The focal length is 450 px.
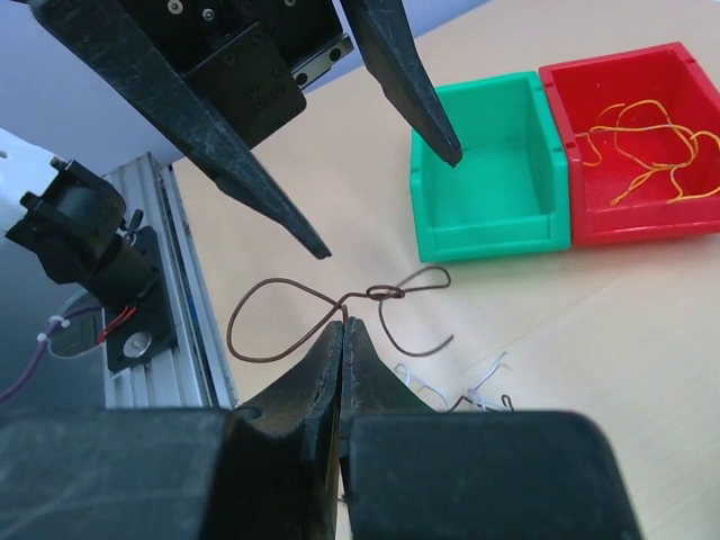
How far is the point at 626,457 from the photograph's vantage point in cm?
27.4

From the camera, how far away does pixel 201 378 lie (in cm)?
40.2

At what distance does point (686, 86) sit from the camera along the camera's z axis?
1.191ft

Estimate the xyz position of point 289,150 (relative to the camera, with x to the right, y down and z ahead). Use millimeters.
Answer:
(-96, -163, 587)

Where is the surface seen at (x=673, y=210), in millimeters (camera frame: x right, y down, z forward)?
(230, -46, 325)

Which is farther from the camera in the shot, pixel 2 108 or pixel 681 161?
pixel 2 108

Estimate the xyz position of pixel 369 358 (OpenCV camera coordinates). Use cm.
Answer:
(0.2, 2.0, 10.6)

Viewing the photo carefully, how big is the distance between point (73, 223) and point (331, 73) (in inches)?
18.34

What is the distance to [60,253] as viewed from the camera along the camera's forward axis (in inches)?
14.99

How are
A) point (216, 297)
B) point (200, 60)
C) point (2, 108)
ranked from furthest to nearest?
point (2, 108) > point (216, 297) > point (200, 60)

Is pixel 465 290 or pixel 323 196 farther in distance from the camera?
pixel 323 196

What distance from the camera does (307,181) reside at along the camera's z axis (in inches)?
21.06

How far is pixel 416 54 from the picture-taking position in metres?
0.166

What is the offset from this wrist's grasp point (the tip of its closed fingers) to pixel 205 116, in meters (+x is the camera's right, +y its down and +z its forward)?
(-0.052, -0.076, 0.011)

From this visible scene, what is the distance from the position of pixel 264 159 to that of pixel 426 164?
0.874 ft

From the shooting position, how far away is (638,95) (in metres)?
0.410

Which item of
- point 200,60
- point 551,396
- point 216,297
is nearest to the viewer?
point 200,60

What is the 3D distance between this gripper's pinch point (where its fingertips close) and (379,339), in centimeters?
22.9

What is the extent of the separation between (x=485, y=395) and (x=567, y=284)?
4.59 inches

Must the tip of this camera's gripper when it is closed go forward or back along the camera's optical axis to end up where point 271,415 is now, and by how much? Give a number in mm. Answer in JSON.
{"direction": "back", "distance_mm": 77}

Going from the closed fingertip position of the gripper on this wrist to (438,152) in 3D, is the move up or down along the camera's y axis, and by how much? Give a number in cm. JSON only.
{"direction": "up", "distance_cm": 6.9}

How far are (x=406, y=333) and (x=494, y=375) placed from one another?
0.078m

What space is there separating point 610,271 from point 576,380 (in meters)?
0.101

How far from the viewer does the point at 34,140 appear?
607 millimetres

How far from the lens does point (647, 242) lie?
36.1 cm

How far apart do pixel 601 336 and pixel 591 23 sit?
0.475 meters

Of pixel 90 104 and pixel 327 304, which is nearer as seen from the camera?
pixel 327 304
